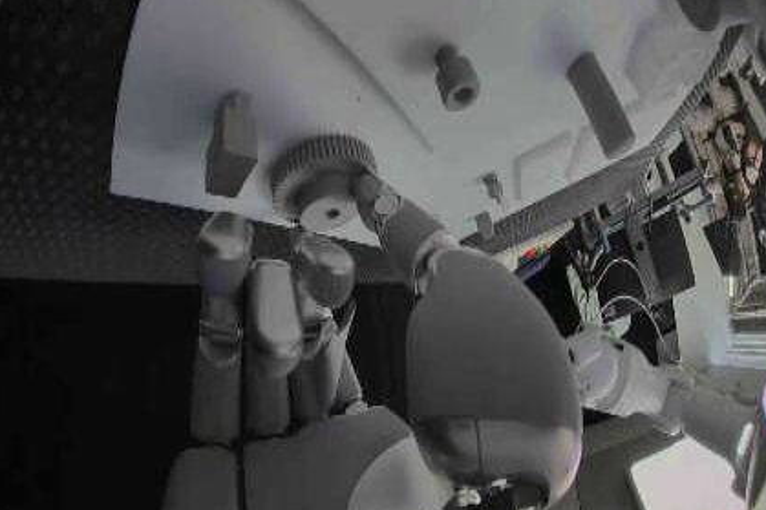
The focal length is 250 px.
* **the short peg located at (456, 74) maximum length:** 1.8 cm
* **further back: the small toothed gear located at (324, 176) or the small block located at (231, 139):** the small toothed gear
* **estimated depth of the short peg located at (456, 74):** 6.2 cm
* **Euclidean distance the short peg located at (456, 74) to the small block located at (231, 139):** 7.0 cm
